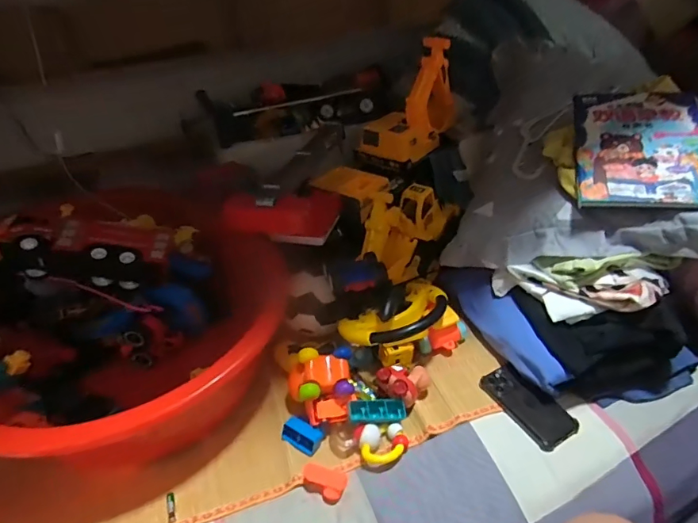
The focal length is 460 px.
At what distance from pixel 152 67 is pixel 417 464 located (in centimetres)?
139.0

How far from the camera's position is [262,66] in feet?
5.12

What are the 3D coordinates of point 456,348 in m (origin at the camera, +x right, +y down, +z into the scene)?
(0.198, 0.160, 0.836)

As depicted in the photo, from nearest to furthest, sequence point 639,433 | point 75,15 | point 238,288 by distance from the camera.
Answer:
point 639,433, point 238,288, point 75,15

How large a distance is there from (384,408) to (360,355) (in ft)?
0.40

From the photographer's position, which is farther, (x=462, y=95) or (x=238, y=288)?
(x=462, y=95)

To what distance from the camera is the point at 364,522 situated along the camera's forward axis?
2.008 ft

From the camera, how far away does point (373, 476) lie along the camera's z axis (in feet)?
2.15

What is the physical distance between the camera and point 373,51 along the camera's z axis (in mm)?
1579

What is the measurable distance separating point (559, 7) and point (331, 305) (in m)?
1.24

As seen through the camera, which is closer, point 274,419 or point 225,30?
point 274,419

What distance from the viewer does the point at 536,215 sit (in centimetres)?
77.2

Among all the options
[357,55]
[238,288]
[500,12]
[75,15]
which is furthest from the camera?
[357,55]

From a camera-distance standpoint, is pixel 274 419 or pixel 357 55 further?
pixel 357 55

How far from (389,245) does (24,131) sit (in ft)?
3.60

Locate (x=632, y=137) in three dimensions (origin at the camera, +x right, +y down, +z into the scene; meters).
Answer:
(0.482, -0.211, 0.766)

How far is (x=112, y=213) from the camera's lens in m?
1.38

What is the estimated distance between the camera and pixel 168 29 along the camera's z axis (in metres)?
1.42

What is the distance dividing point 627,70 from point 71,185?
5.158 ft

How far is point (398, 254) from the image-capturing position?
0.95m

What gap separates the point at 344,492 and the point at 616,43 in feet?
4.61

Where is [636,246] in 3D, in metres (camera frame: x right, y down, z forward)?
(0.468, -0.024, 0.734)

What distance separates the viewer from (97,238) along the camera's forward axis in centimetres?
84.5
